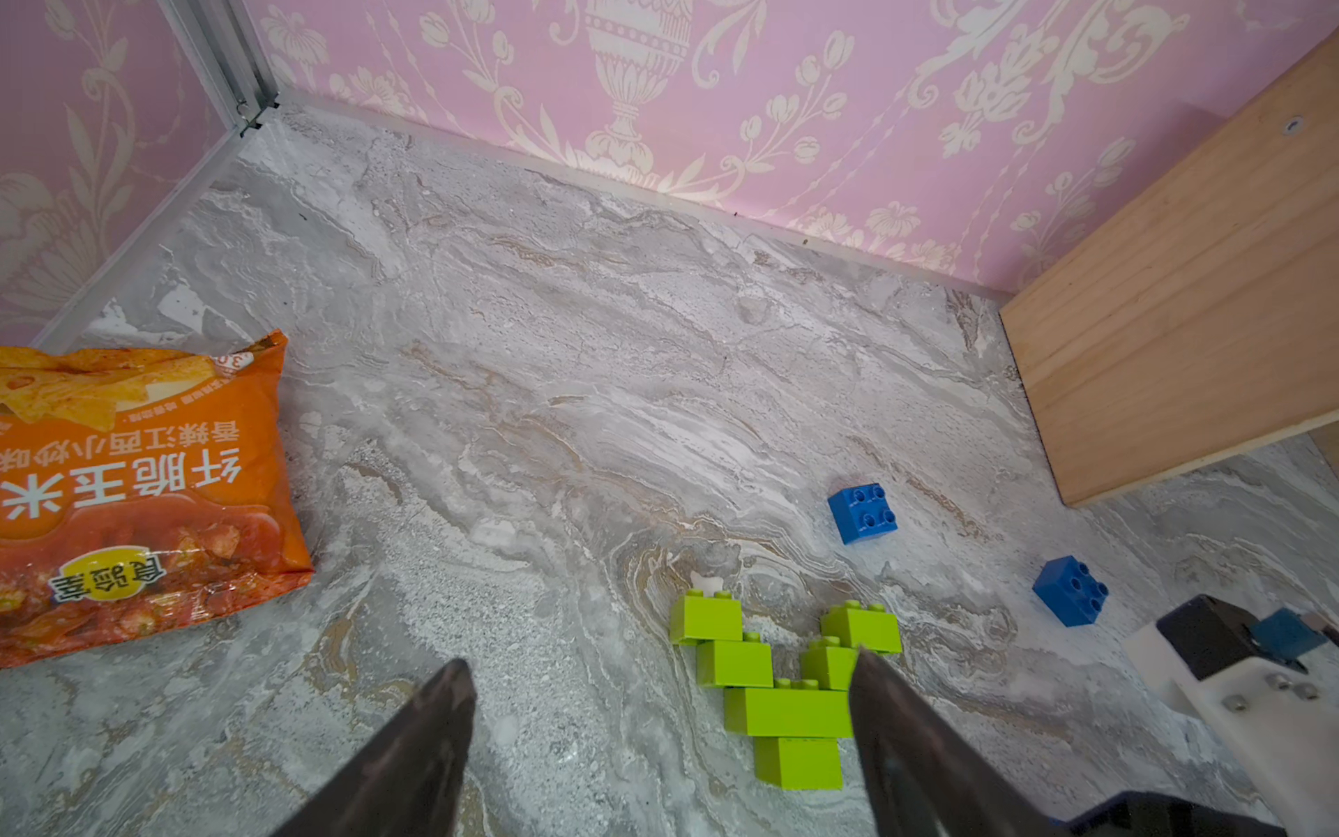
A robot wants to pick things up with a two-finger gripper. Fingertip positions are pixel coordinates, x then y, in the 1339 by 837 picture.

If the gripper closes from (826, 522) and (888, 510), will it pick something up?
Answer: Yes

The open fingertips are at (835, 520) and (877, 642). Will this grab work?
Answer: No

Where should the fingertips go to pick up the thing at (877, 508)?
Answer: [[814, 525], [900, 512]]

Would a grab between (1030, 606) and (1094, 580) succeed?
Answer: Yes

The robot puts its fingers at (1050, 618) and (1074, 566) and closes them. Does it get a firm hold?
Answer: Yes

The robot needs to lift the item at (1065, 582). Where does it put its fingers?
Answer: [[1033, 550], [1089, 640]]

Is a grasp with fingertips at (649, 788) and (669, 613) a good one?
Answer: No

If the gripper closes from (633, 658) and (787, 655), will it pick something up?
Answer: Yes

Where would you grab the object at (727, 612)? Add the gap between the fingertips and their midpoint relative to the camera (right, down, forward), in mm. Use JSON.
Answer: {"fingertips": [[728, 759], [752, 620]], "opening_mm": 66, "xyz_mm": [42, 141, 258]}

